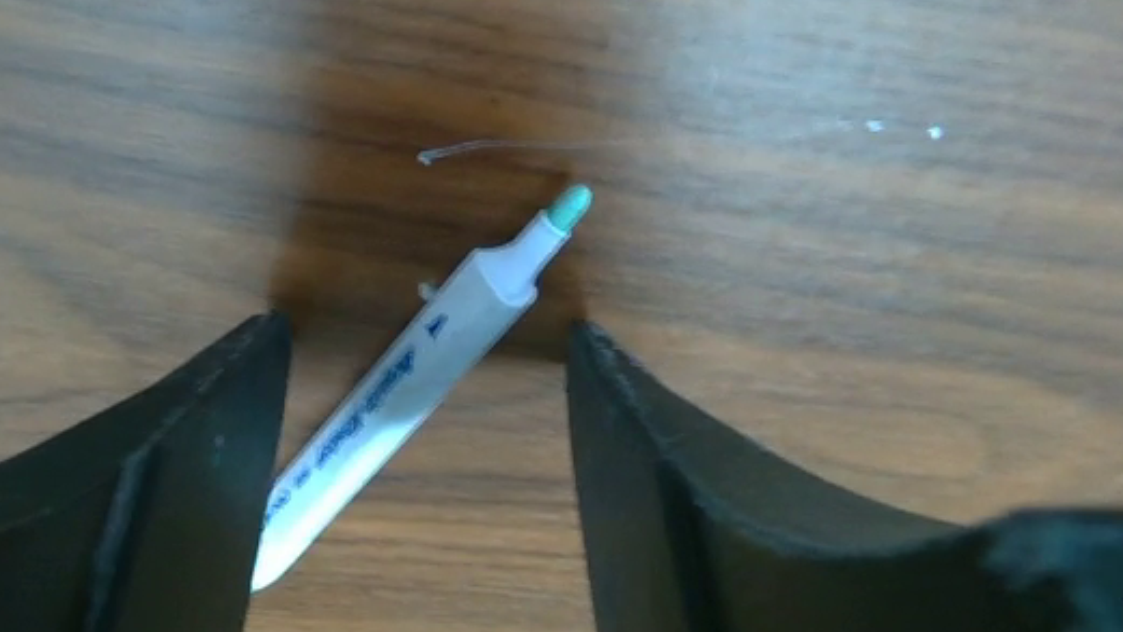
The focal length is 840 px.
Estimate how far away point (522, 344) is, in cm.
15.2
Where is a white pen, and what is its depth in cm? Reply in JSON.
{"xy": [488, 294], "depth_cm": 13.8}
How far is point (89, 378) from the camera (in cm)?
15.9
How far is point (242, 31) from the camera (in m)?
0.126
